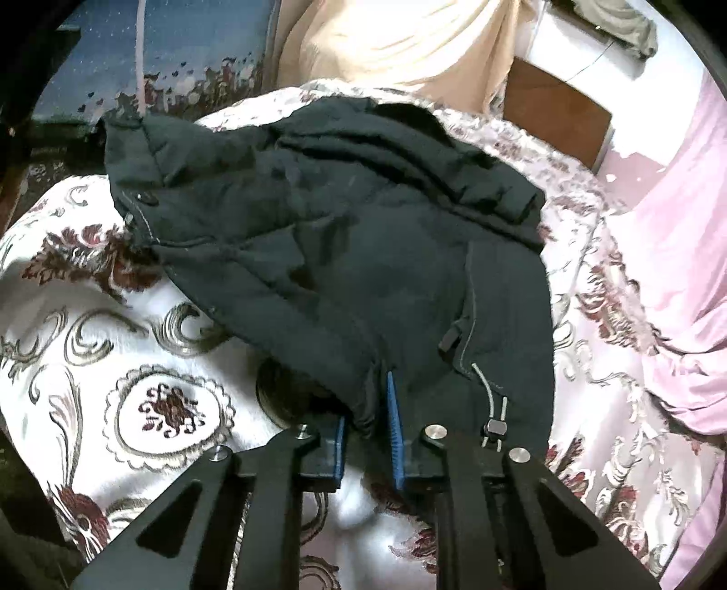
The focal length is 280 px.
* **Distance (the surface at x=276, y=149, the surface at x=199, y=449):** 411 millimetres.
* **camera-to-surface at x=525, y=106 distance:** 1122 millimetres.
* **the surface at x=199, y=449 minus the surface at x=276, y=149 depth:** -271 millimetres.
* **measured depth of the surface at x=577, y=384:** 200 millimetres.
